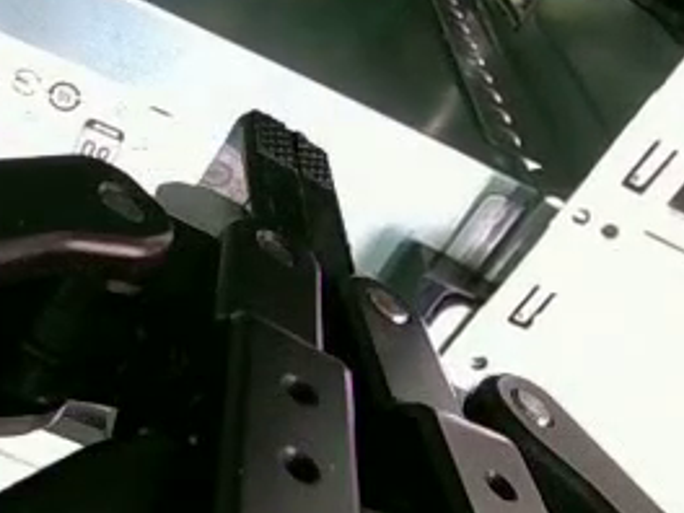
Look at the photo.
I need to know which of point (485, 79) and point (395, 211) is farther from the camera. It would be point (485, 79).
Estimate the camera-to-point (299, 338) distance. The camera is 10.8 cm from point (299, 338).
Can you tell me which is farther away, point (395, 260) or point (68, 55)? Point (395, 260), it's more distant.
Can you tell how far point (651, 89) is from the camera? Maybe 19.8 cm.
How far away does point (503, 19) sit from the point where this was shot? It's about 31.7 cm away.
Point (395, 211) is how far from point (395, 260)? I'd say 1.2 cm.
